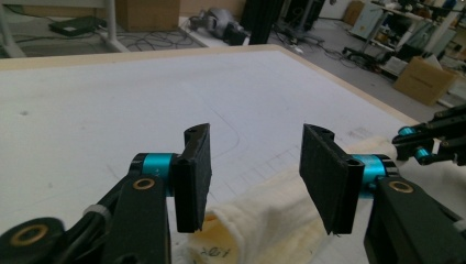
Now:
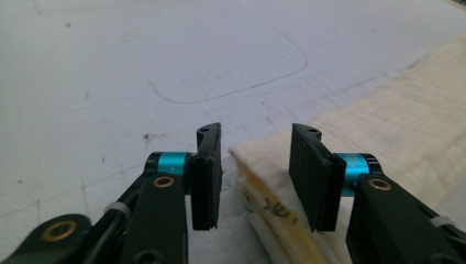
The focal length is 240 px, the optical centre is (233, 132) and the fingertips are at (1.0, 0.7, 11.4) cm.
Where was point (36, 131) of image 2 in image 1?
out of view
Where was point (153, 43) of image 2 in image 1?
[109, 128]
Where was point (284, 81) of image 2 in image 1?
[221, 158]
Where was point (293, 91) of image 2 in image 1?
[229, 167]
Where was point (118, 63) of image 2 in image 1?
[77, 150]
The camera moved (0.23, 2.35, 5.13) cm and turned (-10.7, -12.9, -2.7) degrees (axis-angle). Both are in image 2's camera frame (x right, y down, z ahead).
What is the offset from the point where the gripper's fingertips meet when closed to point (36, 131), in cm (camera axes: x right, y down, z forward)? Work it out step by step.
Match in image 1: out of view, so can't triangulate
Estimated depth ~ 14.2 cm
Right of the camera ~ -11.8 cm
Down from the camera ~ 0.0 cm
From the fingertips = (right, down, depth) - fingertips = (-11.8, 0.0, 14.2) - (1.0, 0.7, 11.4) = (-12.8, -0.7, 2.8) cm
Between the fingers? no
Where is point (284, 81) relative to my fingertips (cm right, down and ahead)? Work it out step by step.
Match in image 1: (221, 158)
Lens distortion: small
With the camera's turn undone = (221, 158) rotated by (10.7, 12.9, 2.7) degrees = (275, 114)
Disparity in y = 114 - 81 = 33 px
Pixels from centre = 114 - 132 = -18 px
Depth = (focal length * move down - pixels from centre * move ahead) / disparity = (240 * 2.35 - (-18) * 5.13) / 33 = (564 - (-92.34)) / 33 = 656.34 / 33 = 19.9 cm
Right of the camera = (x - centre x) * depth / focal length = (284 - 233) * 19.9 / 240 = 4.2 cm
Down from the camera = (y - centre y) * depth / focal length = (81 - 132) * 19.9 / 240 = -4.2 cm
From the fingertips = (right, down, depth) - fingertips = (4.2, -4.2, 19.9) - (1.0, 0.7, 11.4) = (3.2, -4.9, 8.5) cm
Between the fingers? no
